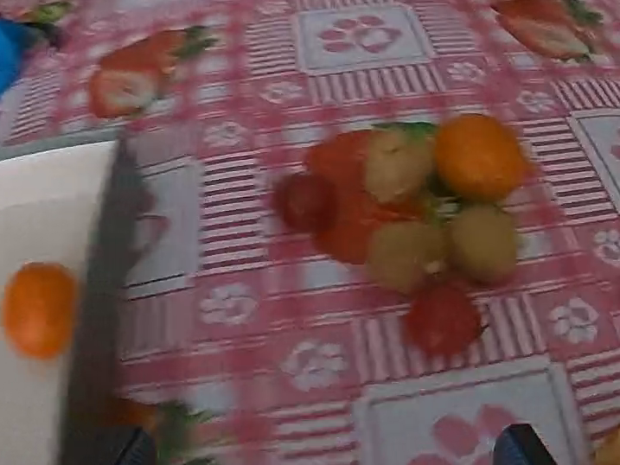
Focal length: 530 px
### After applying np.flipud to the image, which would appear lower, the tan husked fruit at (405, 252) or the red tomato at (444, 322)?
The tan husked fruit

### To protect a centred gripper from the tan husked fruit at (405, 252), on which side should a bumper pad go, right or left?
Right

